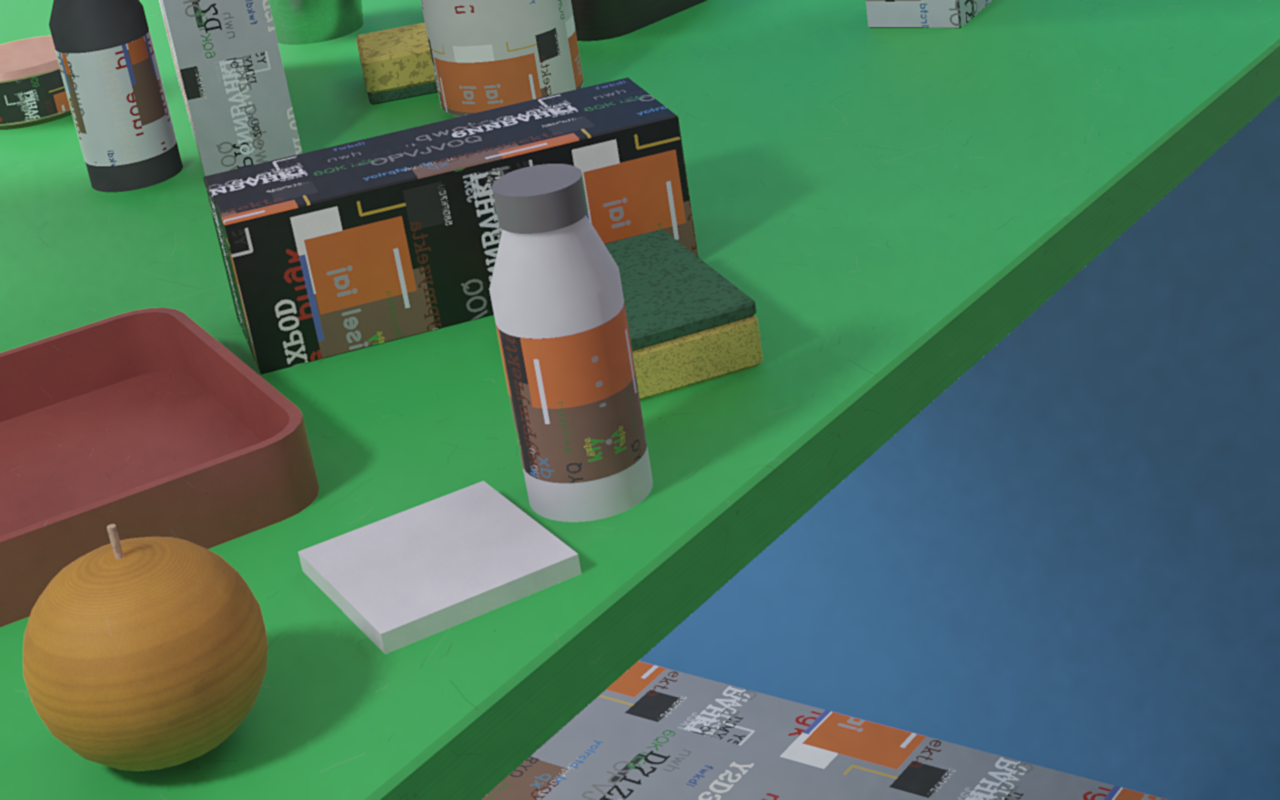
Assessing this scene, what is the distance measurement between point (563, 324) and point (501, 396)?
0.139 m

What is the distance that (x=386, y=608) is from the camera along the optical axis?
0.687 metres

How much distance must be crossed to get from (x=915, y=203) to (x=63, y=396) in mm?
379

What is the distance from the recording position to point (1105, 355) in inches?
68.09

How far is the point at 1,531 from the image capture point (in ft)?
2.588

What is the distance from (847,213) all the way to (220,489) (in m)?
0.340

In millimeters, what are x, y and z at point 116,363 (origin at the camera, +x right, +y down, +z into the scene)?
(-219, -15, 899)

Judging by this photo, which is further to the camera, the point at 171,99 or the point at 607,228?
the point at 171,99

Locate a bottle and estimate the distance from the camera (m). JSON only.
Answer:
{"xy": [566, 350], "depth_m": 0.710}

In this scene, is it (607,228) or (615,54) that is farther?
(615,54)

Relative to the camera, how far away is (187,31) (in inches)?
43.55

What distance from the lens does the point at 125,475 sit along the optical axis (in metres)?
0.817

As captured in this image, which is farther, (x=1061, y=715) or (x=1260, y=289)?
(x=1061, y=715)

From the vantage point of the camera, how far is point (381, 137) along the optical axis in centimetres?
94.0

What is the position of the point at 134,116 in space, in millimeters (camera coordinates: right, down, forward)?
(-266, -149, 1135)

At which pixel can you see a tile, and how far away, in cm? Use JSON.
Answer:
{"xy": [437, 565], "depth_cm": 70.8}

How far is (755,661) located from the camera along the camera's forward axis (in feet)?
6.949

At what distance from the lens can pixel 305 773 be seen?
62.2 cm

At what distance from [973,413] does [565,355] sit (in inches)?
45.78
